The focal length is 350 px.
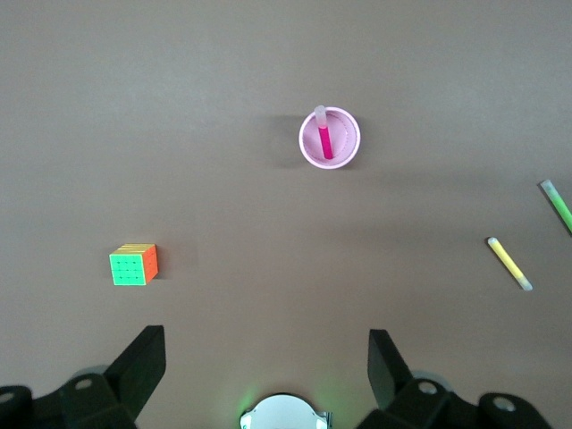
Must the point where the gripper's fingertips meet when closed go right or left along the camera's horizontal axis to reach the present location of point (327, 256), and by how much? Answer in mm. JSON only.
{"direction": "right", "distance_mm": 84}

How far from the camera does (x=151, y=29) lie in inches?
22.34

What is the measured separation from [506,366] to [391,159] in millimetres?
498

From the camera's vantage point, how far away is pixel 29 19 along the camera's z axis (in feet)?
1.87

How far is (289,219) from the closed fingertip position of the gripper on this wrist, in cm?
48.2

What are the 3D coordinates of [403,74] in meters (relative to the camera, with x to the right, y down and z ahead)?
(0.191, -0.239, 0.573)

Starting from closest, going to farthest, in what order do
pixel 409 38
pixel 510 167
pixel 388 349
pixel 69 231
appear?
1. pixel 388 349
2. pixel 409 38
3. pixel 510 167
4. pixel 69 231

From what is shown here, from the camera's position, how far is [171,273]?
2.217ft

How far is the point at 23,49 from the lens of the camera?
1.905ft

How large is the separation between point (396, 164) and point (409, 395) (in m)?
0.55

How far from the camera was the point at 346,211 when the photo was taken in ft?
2.08

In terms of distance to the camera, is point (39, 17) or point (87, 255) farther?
point (87, 255)

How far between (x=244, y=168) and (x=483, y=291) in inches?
20.21

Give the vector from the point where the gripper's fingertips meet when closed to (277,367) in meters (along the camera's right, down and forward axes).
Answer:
(-0.013, 0.251, 0.558)

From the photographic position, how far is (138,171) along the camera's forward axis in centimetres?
62.7

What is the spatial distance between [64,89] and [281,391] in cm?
71.6

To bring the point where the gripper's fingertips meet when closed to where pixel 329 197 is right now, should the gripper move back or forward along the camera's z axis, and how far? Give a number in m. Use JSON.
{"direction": "forward", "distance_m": 0.465}

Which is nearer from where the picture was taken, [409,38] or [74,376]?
[409,38]

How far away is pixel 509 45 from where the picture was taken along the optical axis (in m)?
0.56

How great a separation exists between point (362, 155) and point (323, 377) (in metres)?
0.46

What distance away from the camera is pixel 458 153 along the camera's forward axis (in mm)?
603

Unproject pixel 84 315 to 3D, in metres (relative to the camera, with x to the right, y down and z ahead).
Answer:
(-0.419, 0.201, 0.706)

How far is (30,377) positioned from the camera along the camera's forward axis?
0.75m

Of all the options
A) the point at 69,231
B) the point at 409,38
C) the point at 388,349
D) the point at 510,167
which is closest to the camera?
the point at 388,349

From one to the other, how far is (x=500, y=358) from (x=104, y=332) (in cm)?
81.7

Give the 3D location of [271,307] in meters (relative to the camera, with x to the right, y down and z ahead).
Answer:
(-0.034, 0.178, 0.688)

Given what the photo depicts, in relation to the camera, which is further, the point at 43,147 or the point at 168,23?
the point at 43,147
